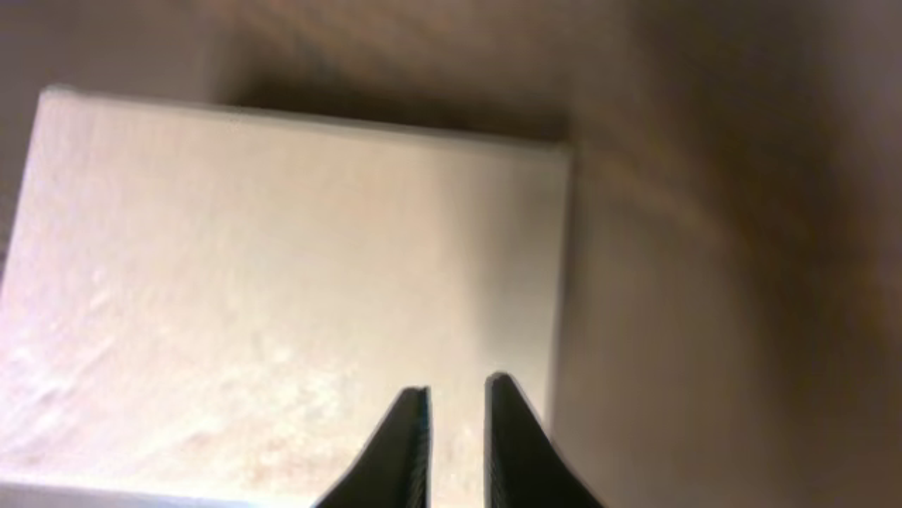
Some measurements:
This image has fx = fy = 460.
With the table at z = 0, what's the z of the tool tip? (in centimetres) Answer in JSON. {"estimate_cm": 18.3}
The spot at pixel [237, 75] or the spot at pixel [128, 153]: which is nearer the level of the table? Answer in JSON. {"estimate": "spot at pixel [237, 75]"}
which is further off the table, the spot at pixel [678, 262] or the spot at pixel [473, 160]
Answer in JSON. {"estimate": "spot at pixel [473, 160]"}
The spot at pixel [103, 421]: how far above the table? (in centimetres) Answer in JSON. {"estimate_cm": 10.7}
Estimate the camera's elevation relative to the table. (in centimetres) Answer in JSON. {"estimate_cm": 27.6}
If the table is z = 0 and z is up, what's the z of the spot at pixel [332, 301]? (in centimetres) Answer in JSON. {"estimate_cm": 10.2}
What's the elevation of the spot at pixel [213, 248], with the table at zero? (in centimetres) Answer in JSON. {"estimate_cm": 10.0}
